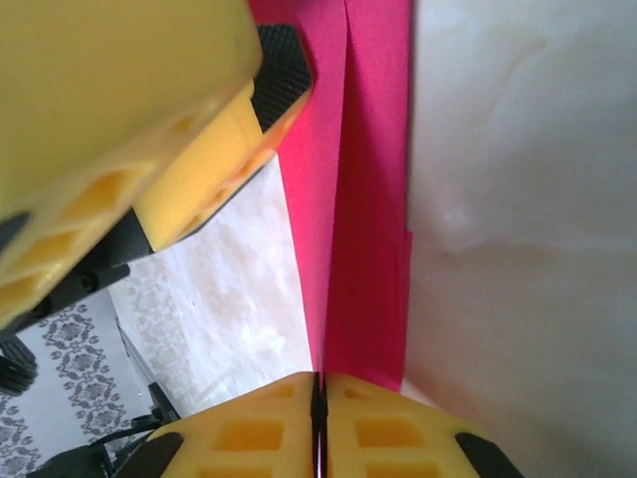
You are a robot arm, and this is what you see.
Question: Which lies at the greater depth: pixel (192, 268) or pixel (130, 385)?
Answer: pixel (130, 385)

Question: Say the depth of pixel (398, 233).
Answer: 0.08m

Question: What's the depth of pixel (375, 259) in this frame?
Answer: 0.09m

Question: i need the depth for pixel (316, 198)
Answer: 0.10m

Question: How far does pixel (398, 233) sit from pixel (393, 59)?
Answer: 0.03m

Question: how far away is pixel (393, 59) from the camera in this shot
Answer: 0.07m

